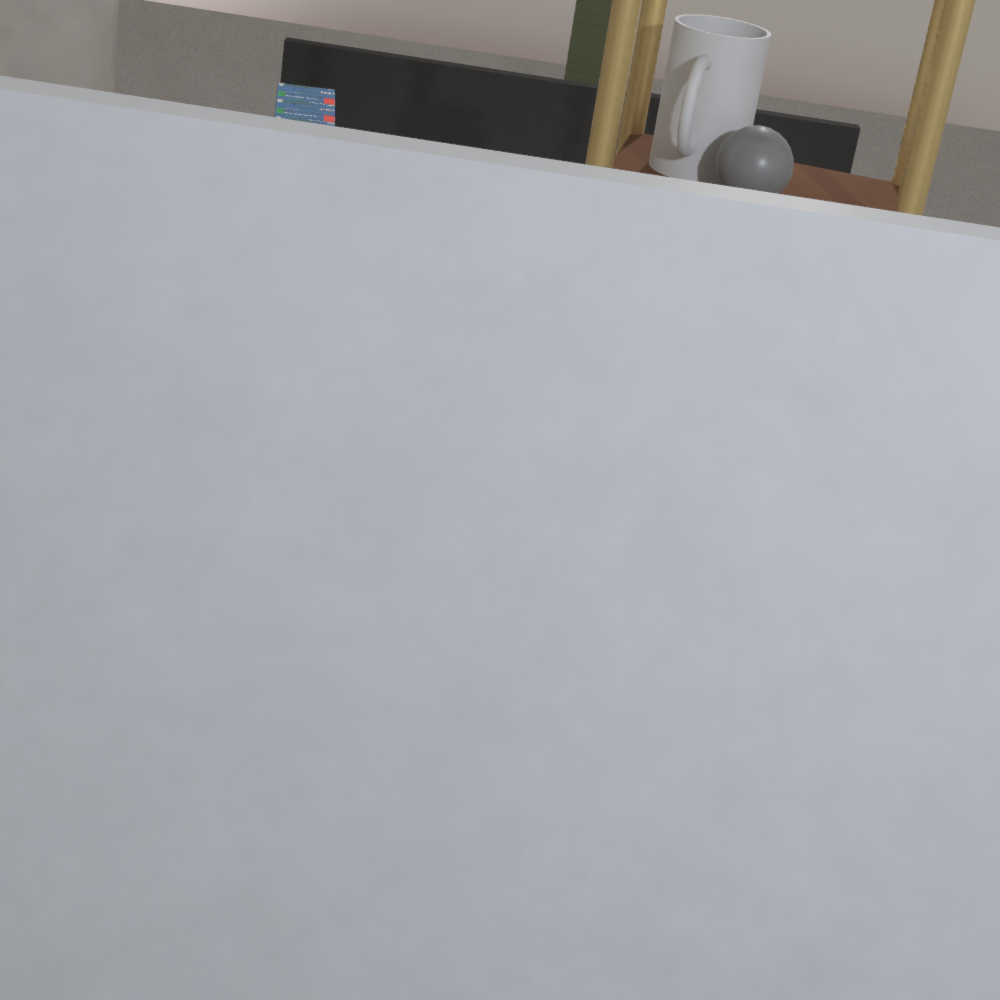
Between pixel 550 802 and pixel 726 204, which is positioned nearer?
pixel 726 204

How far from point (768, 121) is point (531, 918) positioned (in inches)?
60.07

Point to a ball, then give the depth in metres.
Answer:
(755,160), 1.380 metres

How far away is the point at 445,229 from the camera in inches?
31.08

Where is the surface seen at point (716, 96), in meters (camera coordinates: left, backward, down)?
(-0.161, -1.417, -0.299)

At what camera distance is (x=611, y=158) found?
137.8 cm

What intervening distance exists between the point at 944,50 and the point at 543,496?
617 millimetres

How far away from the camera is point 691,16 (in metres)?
1.454

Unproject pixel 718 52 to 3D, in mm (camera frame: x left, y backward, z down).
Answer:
(-160, -1404, -329)

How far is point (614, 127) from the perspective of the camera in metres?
1.367

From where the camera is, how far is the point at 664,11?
4.969 feet

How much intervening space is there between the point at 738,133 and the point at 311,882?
69.9 cm

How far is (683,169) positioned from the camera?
4.738ft

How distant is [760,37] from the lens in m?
1.413

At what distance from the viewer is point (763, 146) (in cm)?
138.1

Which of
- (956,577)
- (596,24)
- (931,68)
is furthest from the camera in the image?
(596,24)

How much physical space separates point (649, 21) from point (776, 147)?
0.646 feet

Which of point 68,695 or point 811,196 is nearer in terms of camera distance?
point 68,695
